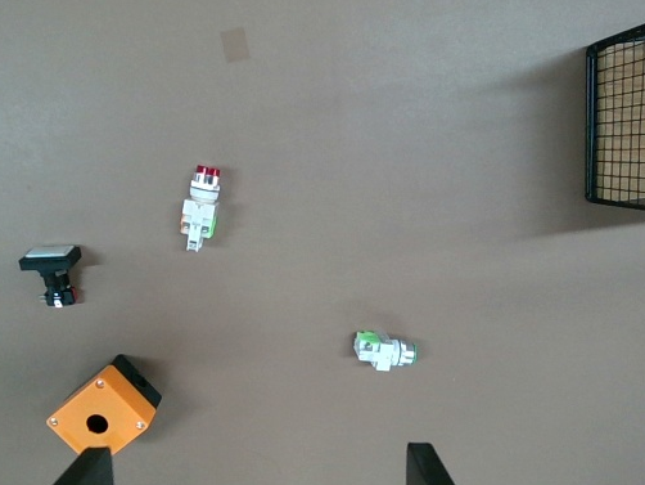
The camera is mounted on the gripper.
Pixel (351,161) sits 20 in from the camera.
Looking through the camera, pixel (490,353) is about 22 in away.
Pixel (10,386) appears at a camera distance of 21 in.
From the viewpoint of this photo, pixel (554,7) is 20 in away.
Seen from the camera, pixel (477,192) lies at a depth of 21 in.
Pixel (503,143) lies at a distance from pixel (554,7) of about 5 in.
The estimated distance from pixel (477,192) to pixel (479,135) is 2 in.
